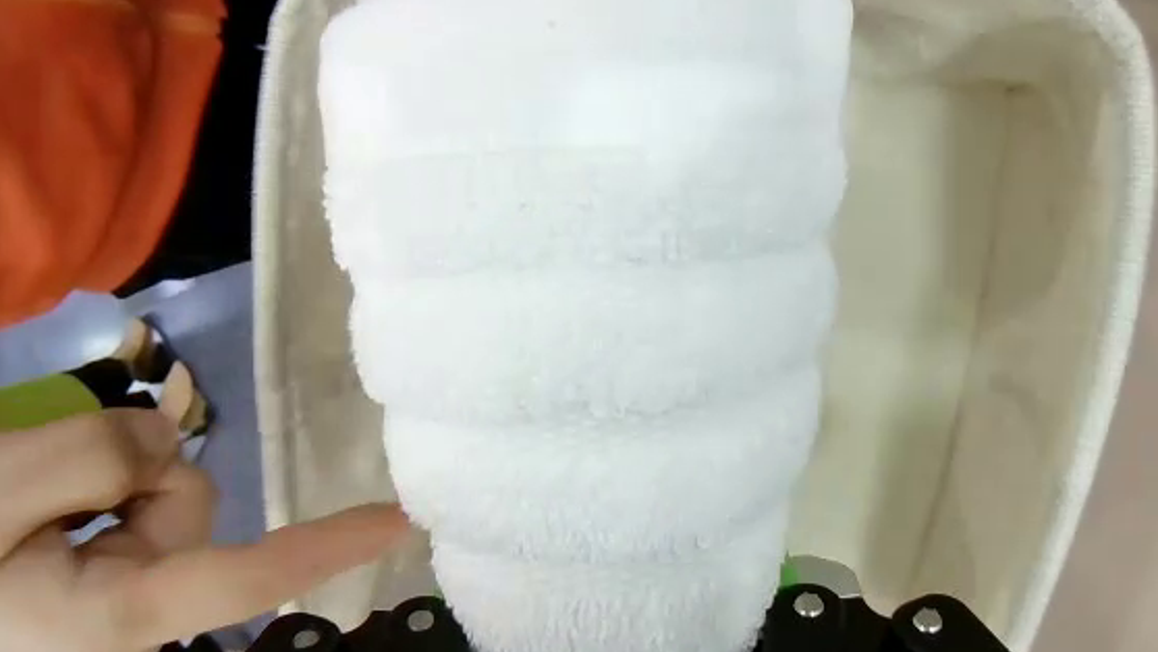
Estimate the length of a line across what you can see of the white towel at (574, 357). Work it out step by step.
Actual span ≈ 6.3 cm
Opposite edges: (353, 348), (819, 367)
Apparent span = √((819 - 353)² + (367 - 348)²) = 466 px
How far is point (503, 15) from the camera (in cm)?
7.5
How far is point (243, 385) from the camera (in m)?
1.544
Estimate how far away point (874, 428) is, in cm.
28.1
